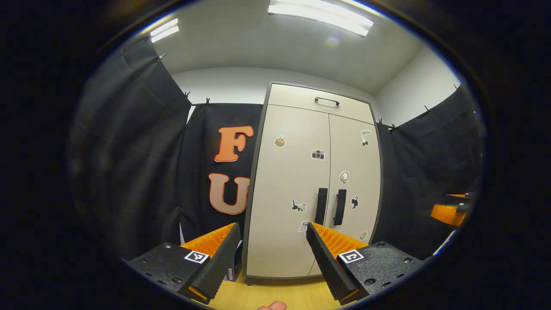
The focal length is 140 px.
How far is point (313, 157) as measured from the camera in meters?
0.468

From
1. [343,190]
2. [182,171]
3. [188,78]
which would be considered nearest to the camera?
[343,190]

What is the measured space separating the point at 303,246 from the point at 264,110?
0.598 metres

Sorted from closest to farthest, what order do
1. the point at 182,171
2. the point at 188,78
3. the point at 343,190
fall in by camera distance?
the point at 343,190, the point at 182,171, the point at 188,78

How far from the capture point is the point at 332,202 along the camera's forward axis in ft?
1.405

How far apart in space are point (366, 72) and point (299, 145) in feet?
8.591

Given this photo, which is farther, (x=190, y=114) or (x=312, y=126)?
(x=190, y=114)

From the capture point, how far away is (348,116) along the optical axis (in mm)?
523

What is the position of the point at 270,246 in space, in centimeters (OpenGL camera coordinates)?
(-1.4, -34.7, -38.1)

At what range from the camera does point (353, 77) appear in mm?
1896

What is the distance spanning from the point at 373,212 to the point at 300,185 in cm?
32.5

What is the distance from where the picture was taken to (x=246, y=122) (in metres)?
1.008

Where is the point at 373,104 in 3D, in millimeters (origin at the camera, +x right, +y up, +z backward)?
(1970, 1201, -2032)

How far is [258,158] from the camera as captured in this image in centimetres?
45.4

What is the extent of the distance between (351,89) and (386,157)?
1.898m

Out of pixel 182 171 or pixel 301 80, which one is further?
pixel 301 80

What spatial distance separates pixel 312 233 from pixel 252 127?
963 millimetres

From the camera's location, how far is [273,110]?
0.512 metres

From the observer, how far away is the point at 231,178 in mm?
901

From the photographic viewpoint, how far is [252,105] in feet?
3.485

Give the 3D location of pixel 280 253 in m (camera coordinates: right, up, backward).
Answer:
(0.021, -0.387, -0.375)

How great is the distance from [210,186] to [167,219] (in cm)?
45.6

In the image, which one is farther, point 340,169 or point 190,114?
point 190,114
